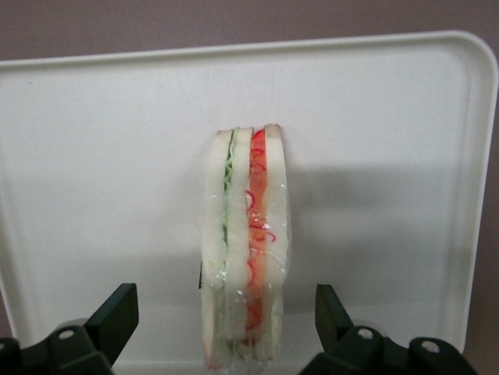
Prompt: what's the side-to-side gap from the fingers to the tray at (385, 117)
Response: 109 mm to the right

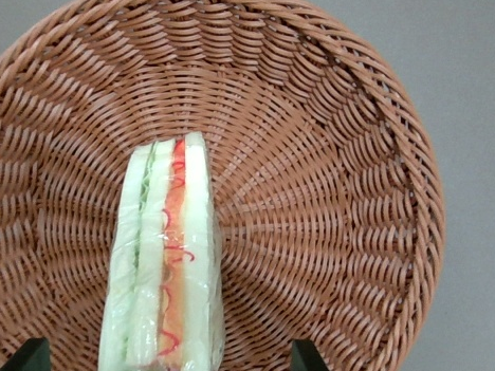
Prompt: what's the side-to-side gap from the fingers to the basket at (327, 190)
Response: 93 mm to the right

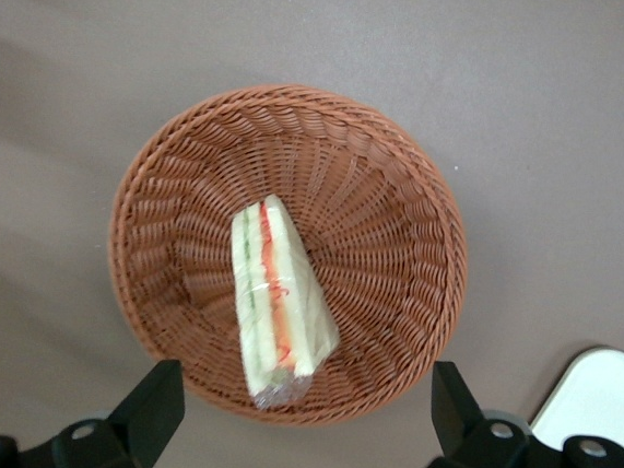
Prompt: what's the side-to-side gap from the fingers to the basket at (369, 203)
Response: 37 mm to the right

